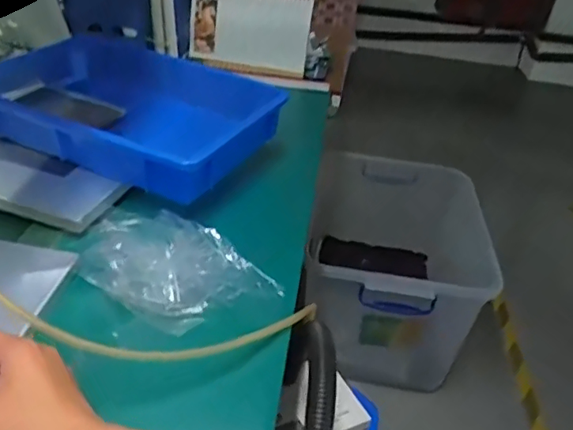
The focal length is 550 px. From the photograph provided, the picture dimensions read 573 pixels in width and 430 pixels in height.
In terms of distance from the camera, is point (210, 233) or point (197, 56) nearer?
point (210, 233)

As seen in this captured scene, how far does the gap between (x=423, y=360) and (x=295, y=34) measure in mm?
905

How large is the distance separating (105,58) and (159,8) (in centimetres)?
13.4

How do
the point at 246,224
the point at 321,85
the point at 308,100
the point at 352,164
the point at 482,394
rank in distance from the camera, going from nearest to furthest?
1. the point at 246,224
2. the point at 308,100
3. the point at 321,85
4. the point at 482,394
5. the point at 352,164

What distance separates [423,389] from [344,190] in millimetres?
691

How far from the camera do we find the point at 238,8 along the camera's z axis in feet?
3.931

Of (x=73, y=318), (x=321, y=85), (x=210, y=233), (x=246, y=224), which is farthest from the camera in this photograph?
(x=321, y=85)

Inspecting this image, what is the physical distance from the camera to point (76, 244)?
2.139 feet

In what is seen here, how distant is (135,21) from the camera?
126.6cm

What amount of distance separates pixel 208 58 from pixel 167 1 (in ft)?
0.960

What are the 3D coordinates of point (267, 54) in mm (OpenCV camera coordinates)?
(-43, -359, 1243)

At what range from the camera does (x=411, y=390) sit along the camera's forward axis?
1.605 m

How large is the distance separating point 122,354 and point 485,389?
55.76 inches

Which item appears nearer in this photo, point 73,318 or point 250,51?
point 73,318

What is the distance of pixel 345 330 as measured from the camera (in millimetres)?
1447

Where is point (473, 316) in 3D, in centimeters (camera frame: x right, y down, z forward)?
(45.7, 24.9, 138.5)

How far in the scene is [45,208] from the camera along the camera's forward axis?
697 mm

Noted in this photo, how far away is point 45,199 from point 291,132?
1.665 feet

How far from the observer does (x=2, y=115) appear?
2.565 feet

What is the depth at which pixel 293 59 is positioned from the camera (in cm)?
123.2

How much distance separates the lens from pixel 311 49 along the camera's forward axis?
1.378 meters

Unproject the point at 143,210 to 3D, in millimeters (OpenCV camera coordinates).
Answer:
(-200, -6, 769)

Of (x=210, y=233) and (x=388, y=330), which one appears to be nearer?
(x=210, y=233)
